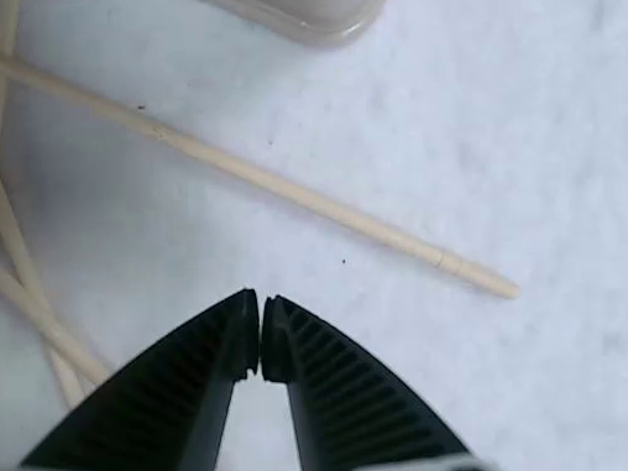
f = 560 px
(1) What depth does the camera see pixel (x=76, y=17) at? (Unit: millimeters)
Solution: 168
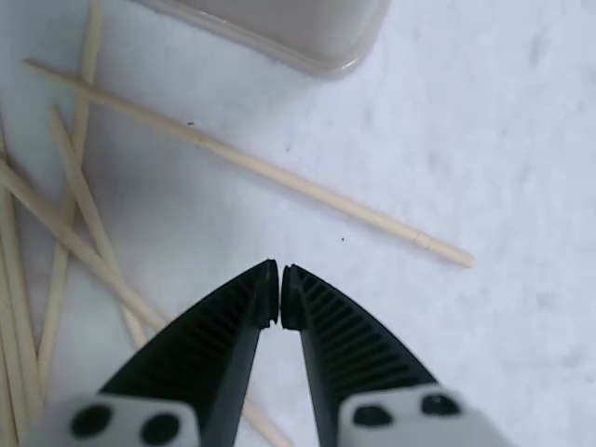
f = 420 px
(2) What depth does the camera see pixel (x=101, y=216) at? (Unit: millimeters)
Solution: 174
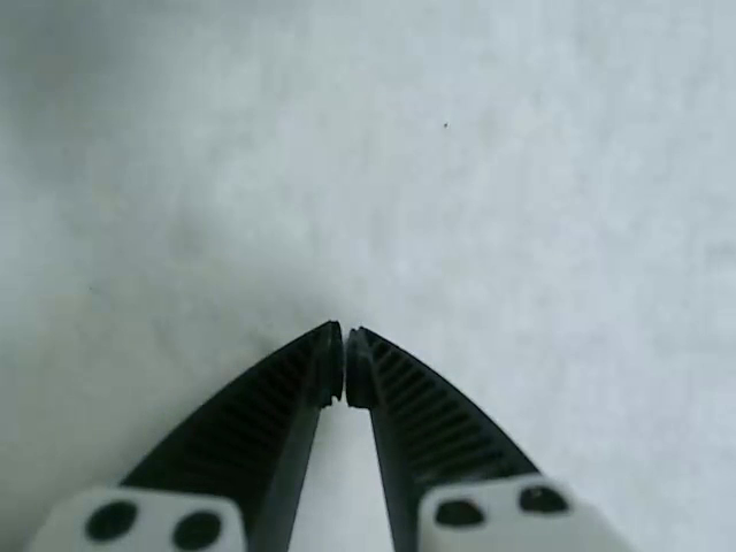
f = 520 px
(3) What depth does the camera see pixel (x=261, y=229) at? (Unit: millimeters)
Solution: 139
